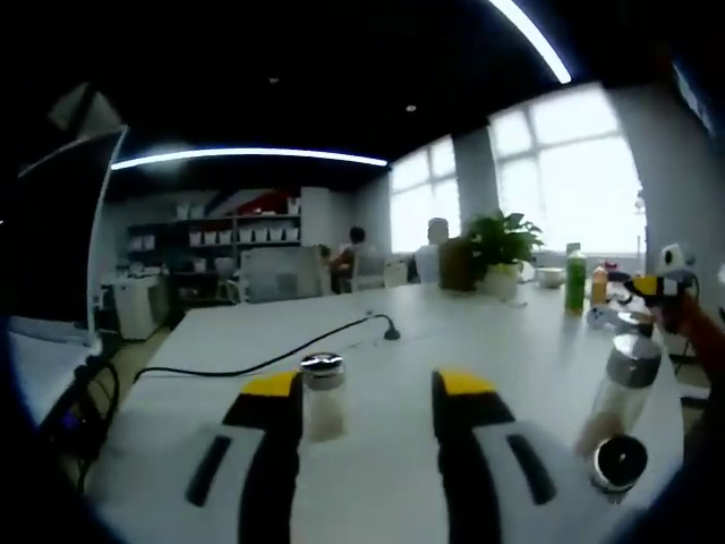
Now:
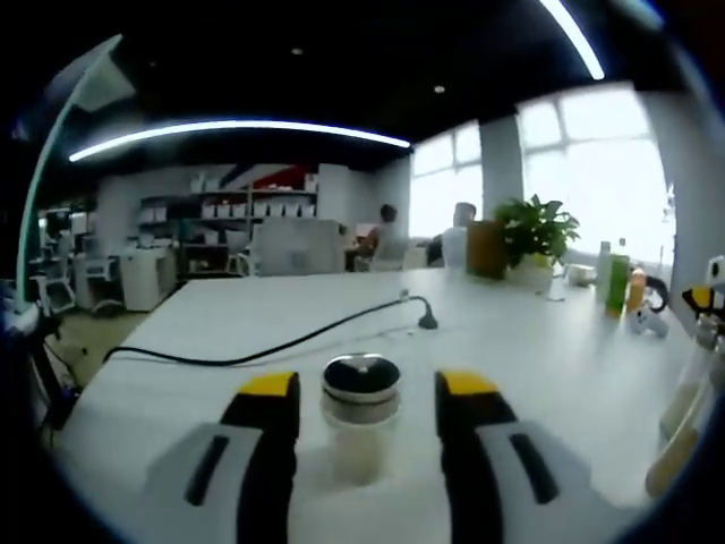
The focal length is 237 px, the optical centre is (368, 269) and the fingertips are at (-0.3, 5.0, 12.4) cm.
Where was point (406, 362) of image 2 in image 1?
[384, 367]
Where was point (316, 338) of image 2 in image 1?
[304, 350]
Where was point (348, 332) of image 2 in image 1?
[330, 344]
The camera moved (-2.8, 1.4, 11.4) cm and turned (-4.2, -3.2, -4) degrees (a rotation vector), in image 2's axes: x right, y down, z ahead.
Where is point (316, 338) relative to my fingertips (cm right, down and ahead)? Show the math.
Same point in image 1: (304, 350)
Lens distortion: too large to triangulate
Depth ≈ 35.2 cm
Right of the camera ≈ -8.1 cm
Down from the camera ≈ 10.8 cm
From the fingertips = (right, down, depth) - fingertips = (-8.1, 10.8, 35.2) - (-0.3, 5.0, 12.4) = (-7.8, 5.8, 22.8) cm
Would closing now pinch that exact spot? no
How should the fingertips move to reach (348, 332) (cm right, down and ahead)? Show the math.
Same point in image 1: (330, 344)
Lens distortion: small
Without the rotation = (330, 344) rotated by (4.2, 3.2, 4) degrees = (340, 323)
Shift in y = 323 - 332 = -9 px, too small to triangulate
Depth ≈ 38.1 cm
Right of the camera ≈ -3.4 cm
Down from the camera ≈ 10.5 cm
From the fingertips = (right, down, depth) - fingertips = (-3.4, 10.5, 38.1) - (-0.3, 5.0, 12.4) = (-3.1, 5.5, 25.7) cm
Would closing now pinch that exact spot? no
